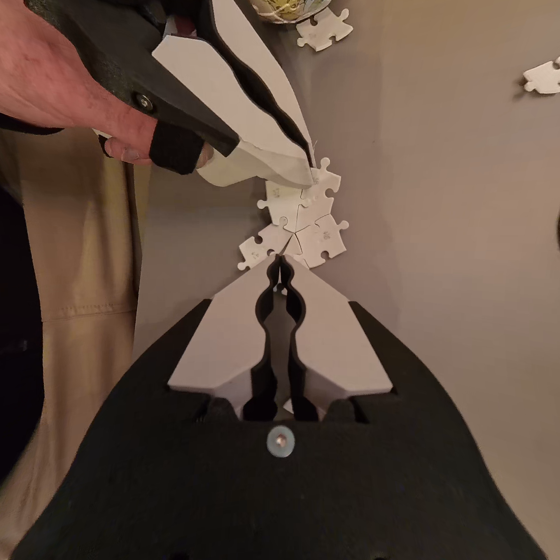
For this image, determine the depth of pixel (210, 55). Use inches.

3.9 inches

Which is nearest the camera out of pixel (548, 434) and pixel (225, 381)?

Pixel (225, 381)

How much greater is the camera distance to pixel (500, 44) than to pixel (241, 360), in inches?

3.3 inches

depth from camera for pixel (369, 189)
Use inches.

6.2 inches

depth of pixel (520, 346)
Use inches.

5.4 inches

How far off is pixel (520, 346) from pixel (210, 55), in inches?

8.7 inches

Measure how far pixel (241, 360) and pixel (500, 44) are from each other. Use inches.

9.9 inches

